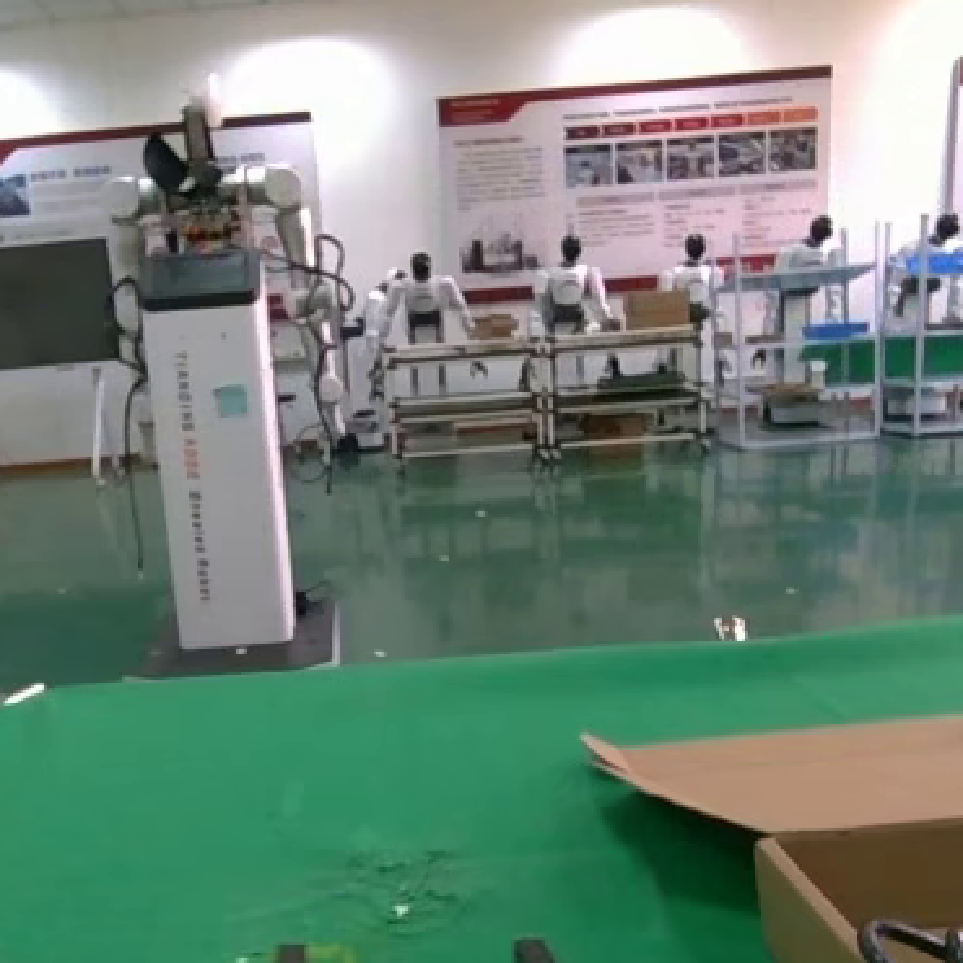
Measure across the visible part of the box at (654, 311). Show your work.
Real size ≈ 37.0 cm
Endpoints: (624, 311), (689, 311)
Size in pixels = 689 − 624 = 65 px
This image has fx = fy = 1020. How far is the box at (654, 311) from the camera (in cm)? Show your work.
Distance from the camera = focal length × real size / size in pixels = 1020 × 37.0 / 65 = 580.6 cm
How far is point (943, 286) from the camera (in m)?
5.784
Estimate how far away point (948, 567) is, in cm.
354.1
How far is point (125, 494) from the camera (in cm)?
592.4
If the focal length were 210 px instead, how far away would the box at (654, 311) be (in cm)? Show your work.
Distance from the camera = focal length × real size / size in pixels = 210 × 37.0 / 65 = 119.5 cm
